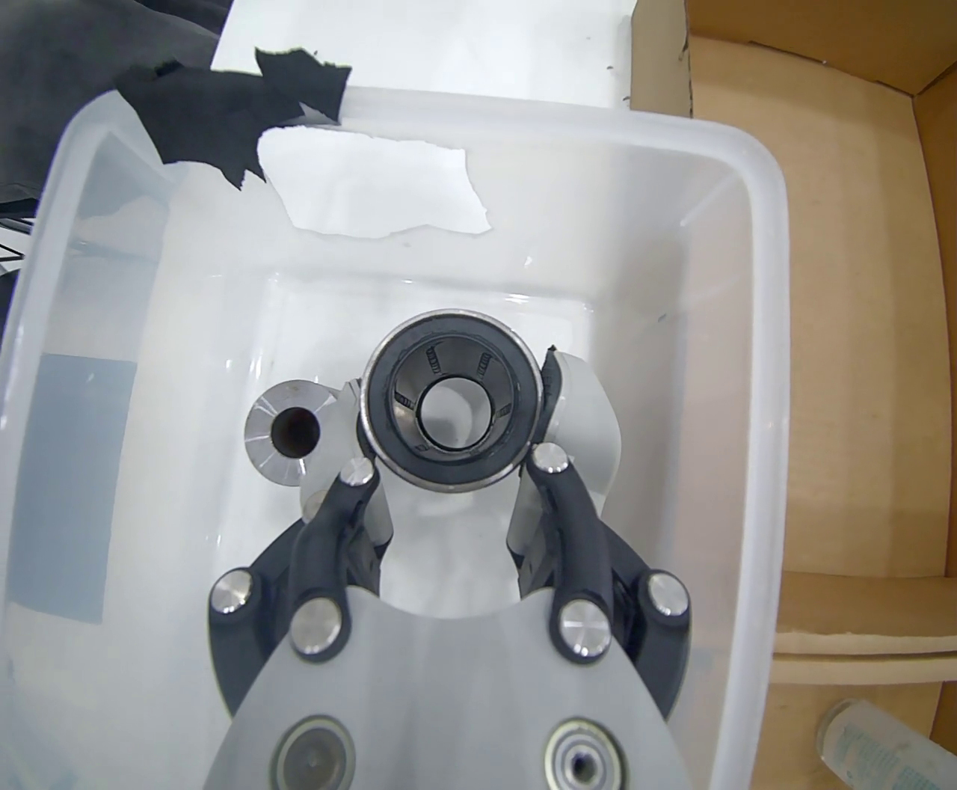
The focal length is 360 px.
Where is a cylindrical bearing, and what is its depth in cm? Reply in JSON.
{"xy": [450, 404], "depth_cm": 17.0}
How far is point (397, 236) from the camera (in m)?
0.148
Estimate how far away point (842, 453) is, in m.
0.167
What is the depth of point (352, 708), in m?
0.048
